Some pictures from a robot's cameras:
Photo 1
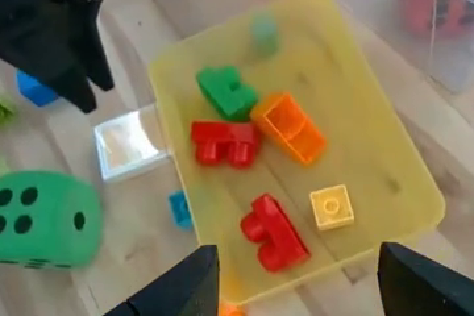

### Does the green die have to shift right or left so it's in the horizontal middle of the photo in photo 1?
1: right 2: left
1

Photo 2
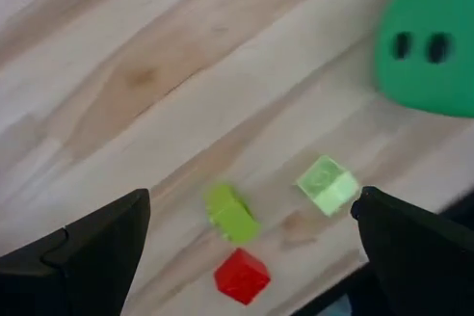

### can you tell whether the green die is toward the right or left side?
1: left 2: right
2

